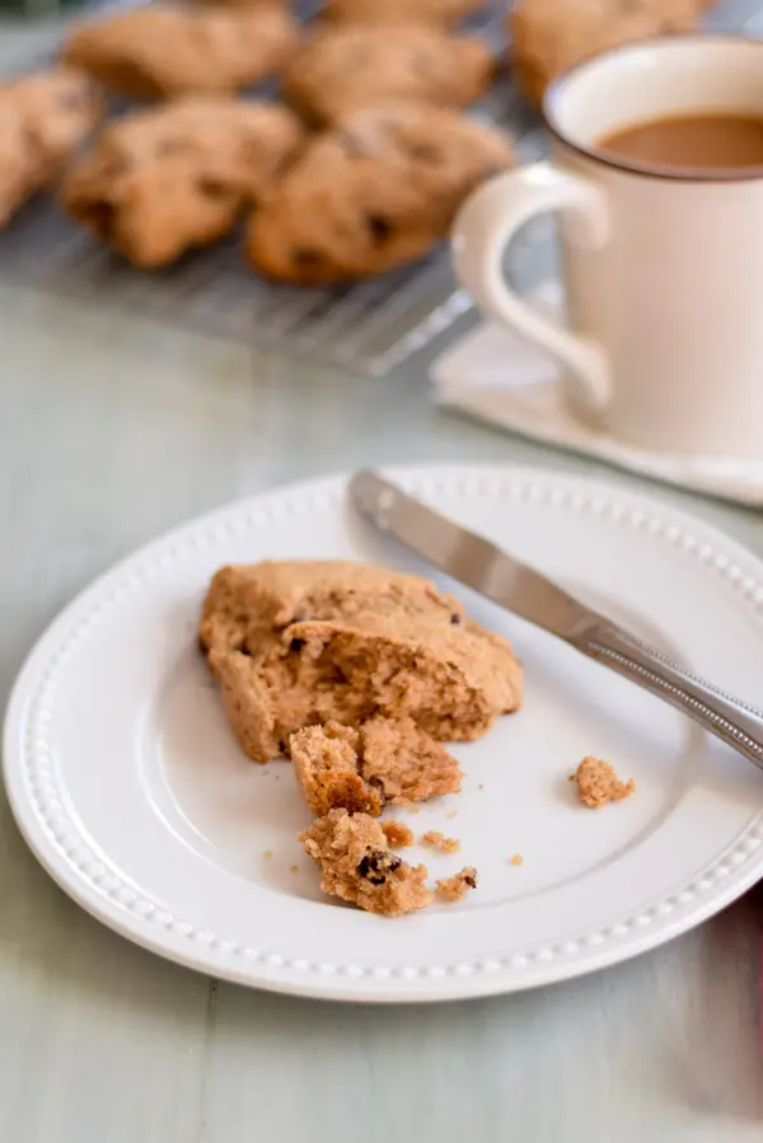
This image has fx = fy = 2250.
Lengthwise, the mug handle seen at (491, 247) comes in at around 7.1 cm.
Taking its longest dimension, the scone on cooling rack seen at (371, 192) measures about 9.2 cm.
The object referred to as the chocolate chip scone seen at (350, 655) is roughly 8.1 cm long.
